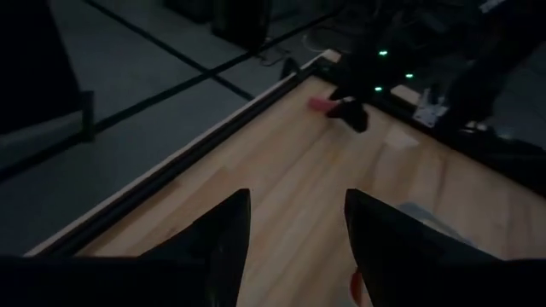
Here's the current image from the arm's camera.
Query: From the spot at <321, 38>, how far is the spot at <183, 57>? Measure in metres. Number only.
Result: 1.50
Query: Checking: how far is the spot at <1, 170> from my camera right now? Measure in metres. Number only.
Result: 1.27
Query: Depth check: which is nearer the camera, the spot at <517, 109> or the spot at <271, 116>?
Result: spot at <271, 116>
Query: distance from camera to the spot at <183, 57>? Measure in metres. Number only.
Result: 2.20
